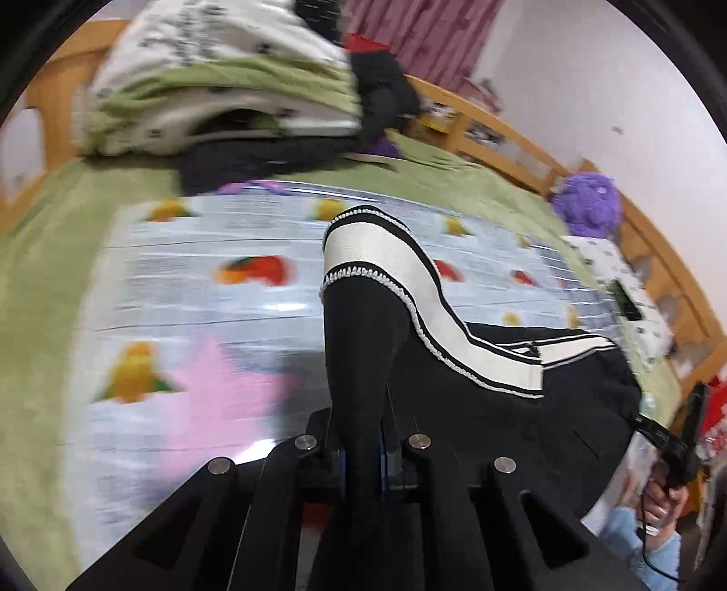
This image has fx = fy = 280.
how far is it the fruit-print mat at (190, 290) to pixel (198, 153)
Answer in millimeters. 309
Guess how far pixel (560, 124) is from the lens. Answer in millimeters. 1139
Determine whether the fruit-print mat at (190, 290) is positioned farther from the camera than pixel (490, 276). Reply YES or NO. NO
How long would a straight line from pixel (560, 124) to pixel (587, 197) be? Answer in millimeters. 744
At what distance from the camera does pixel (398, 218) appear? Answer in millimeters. 460
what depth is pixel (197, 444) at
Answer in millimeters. 173
